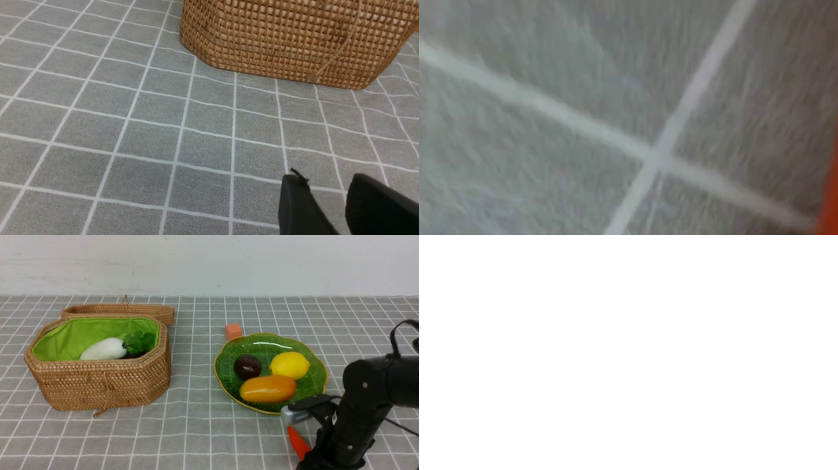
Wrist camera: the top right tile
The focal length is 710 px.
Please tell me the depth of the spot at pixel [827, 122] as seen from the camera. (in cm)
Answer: It's roughly 11.3 centimetres from the lens.
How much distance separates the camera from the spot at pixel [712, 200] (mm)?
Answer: 118 millimetres, roughly.
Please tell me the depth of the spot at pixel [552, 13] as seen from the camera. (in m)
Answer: Roughly 0.112 metres.
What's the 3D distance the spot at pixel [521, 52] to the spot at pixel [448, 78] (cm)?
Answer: It's about 1.3 centimetres.
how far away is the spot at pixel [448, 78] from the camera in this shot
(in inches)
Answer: Somewhere near 4.6 inches.
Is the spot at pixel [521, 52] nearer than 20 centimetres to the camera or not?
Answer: Yep.
